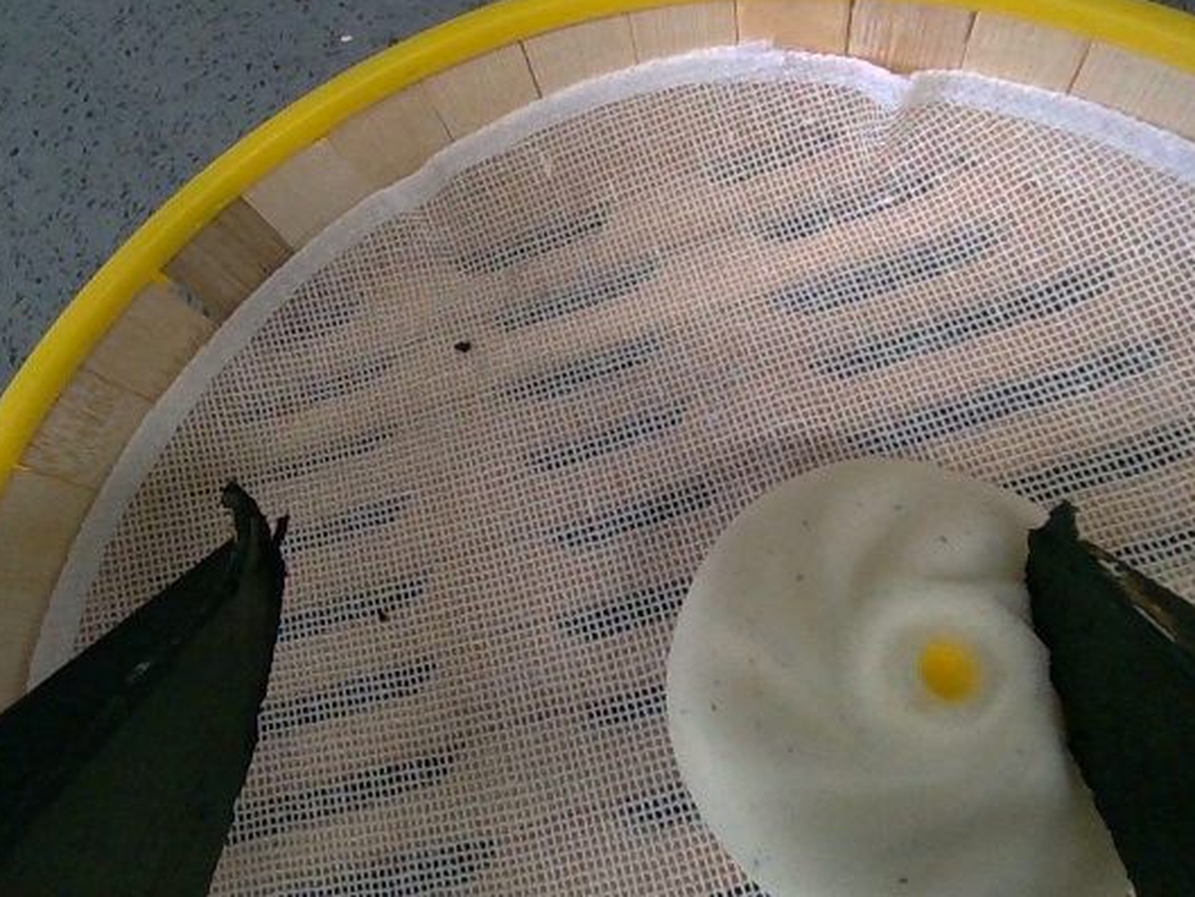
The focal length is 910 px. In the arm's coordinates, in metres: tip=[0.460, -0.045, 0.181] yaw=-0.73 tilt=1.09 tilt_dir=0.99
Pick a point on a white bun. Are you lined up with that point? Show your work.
White bun: pixel (870, 719)
Going straight down, the gripper lands at: (686, 640)
Gap right in the image ≈ 0.022 m
Gap up in the image ≈ -0.017 m
Image right, in the arm's axes = (cos(yaw), sin(yaw)) = (cos(-0.73), sin(-0.73)) = (0.745, -0.667)
Image up, in the arm's axes = (-sin(yaw), cos(yaw)) = (0.667, 0.745)
Move = gap right × image right + gap up × image up = 0.022 × (0.745, -0.667) + (-0.017) × (0.667, 0.745) = (0.005, -0.027) m
Goal = tip + move = (0.460, -0.045) + (0.005, -0.027) = (0.465, -0.072) m
Length of the move = √(0.005² + (-0.027)²) = 0.027 m
Lined up (within 0.02 m)? 0.027 ≥ 0.02, so no
